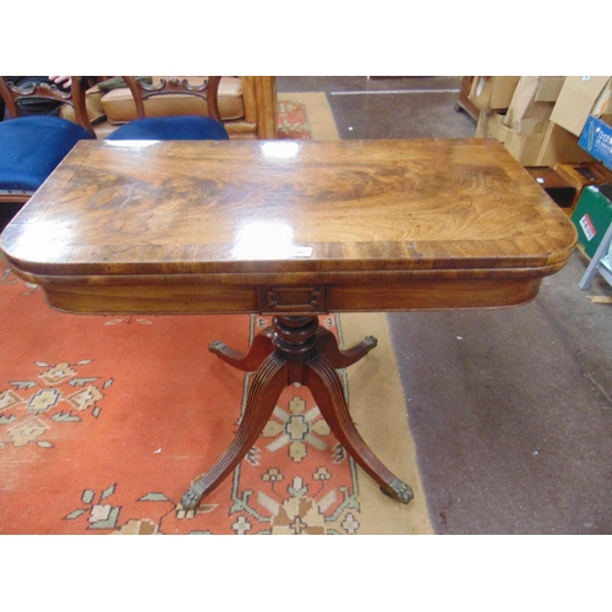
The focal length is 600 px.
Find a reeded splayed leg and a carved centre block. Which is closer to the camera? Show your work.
Reeded splayed leg: at (246, 427), depth ≈ 143.1 cm
Carved centre block: at (293, 299), depth ≈ 113.7 cm
Depths: 113.7 < 143.1
Closer to the camera: carved centre block
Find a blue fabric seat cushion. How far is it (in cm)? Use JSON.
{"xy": [171, 129], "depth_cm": 194.3}
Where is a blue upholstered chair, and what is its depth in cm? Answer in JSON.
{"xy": [173, 123], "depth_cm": 197.6}
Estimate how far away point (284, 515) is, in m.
1.429
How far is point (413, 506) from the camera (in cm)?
144.3
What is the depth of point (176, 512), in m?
1.431
